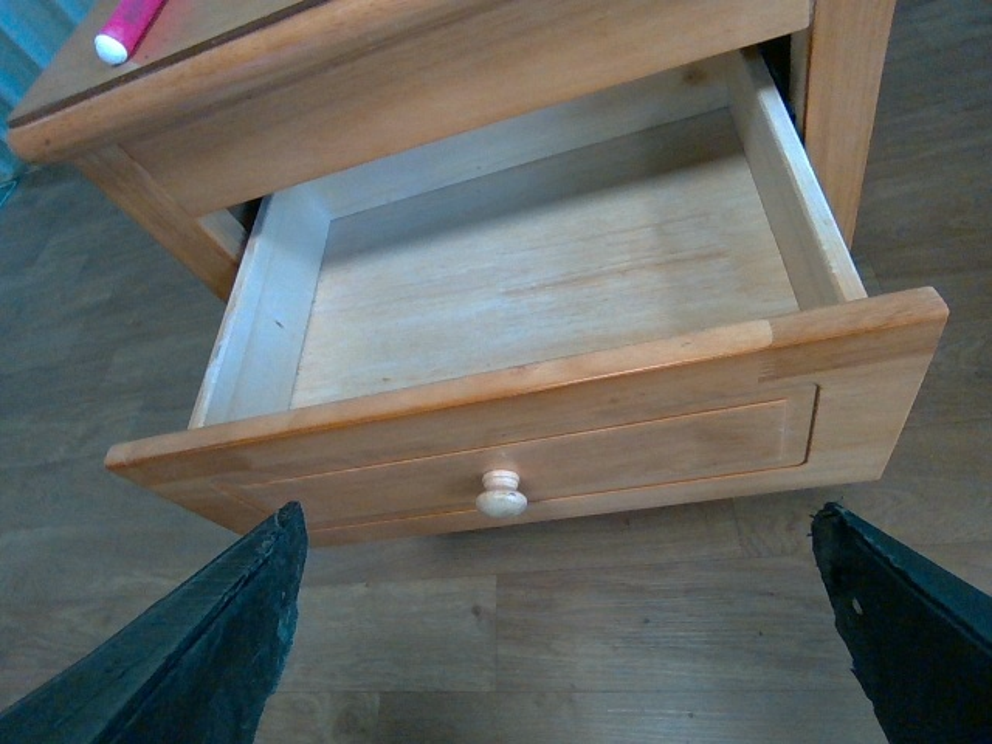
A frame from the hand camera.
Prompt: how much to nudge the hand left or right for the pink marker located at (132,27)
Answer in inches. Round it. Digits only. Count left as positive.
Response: 8

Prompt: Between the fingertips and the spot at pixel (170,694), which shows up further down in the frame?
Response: the spot at pixel (170,694)

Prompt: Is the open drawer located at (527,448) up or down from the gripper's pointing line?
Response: down

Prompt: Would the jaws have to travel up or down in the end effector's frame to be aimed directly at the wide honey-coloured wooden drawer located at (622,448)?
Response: down

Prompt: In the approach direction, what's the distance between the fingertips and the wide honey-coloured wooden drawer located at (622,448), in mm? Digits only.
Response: 153

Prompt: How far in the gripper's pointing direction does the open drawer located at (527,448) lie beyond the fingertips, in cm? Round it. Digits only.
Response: 15

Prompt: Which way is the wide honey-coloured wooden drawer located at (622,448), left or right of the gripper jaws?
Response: right

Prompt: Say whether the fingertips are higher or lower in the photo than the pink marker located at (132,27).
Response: lower

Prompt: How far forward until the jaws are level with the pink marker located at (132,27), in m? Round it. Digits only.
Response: 0.30

